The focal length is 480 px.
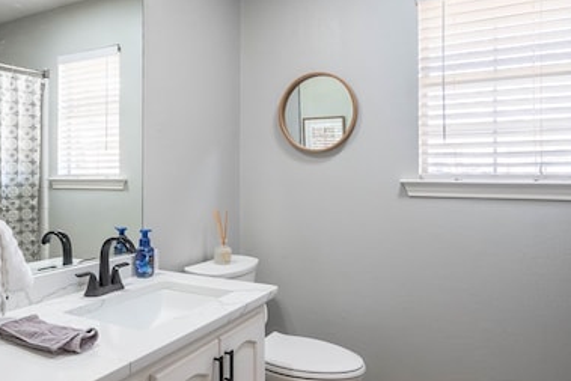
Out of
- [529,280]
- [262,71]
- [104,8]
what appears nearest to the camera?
[104,8]

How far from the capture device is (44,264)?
5.11 ft

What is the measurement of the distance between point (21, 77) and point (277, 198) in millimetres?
1477

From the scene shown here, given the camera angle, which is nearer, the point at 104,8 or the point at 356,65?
the point at 104,8

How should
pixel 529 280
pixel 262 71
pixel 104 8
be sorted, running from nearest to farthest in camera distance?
pixel 104 8, pixel 529 280, pixel 262 71

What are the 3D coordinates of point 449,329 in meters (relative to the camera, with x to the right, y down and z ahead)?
(0.74, 0.63, 2.32)

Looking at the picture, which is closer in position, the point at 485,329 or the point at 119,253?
the point at 119,253

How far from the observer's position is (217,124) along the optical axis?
249 cm

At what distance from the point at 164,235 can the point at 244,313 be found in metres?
0.68

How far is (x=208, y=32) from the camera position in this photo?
239 centimetres

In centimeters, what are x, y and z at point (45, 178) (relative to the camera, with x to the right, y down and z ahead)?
(-84, -4, 157)

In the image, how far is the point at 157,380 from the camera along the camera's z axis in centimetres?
115

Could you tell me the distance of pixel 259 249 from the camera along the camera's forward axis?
106 inches

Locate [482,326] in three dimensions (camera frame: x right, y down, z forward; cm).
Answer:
(86, 60, 227)

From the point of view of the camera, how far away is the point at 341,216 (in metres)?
2.49

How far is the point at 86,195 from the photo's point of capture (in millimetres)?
1743

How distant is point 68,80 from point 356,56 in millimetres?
1394

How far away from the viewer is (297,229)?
8.50ft

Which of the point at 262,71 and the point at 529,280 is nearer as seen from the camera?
the point at 529,280

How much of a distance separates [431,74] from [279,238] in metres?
1.12

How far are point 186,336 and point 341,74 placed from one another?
5.38ft

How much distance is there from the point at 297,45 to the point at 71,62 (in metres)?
1.26

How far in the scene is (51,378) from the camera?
925mm
